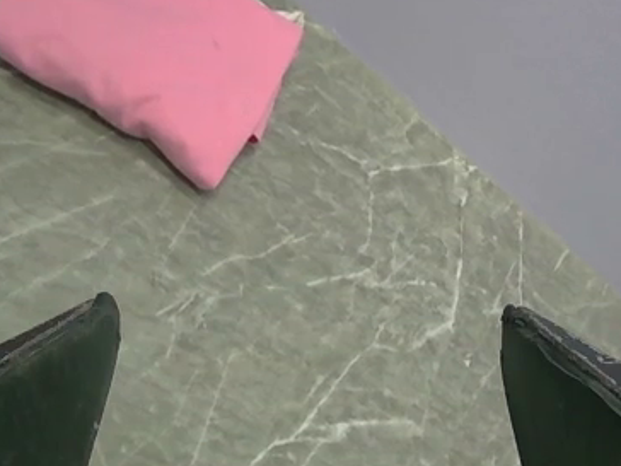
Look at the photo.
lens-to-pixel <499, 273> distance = 78 cm
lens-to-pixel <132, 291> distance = 50 cm
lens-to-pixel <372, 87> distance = 81 cm
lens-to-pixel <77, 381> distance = 13 cm
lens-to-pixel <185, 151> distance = 55 cm
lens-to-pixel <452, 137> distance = 86 cm
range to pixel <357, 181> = 71 cm
